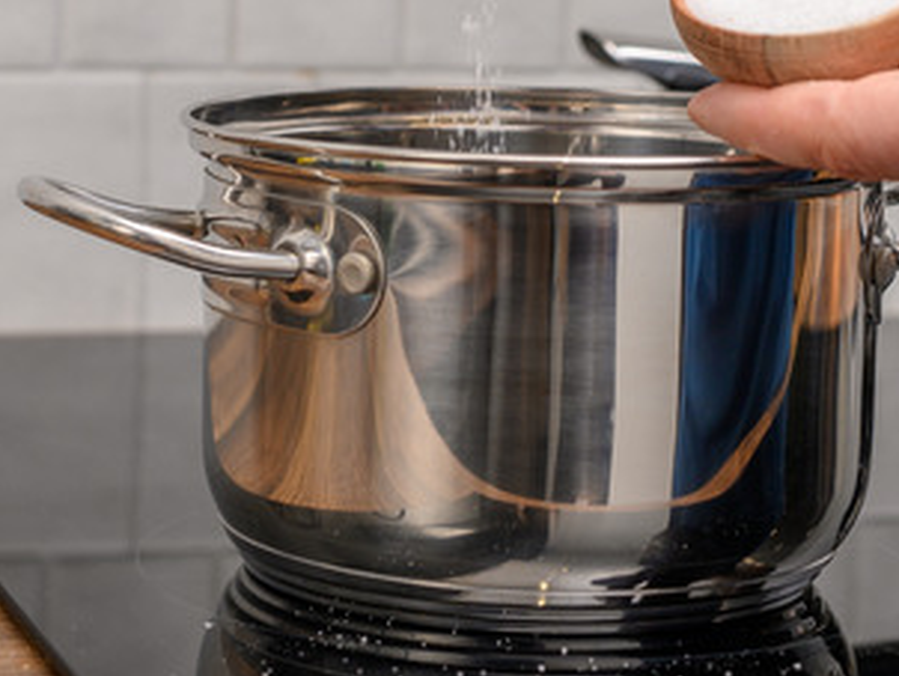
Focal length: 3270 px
Seen from the camera, the pot handle @ column 183, row 236 lies at a depth of 96 centimetres.
The estimated distance from the stainless steel pot @ column 522, row 340 to the pot handle @ column 183, row 236 is 11 centimetres.
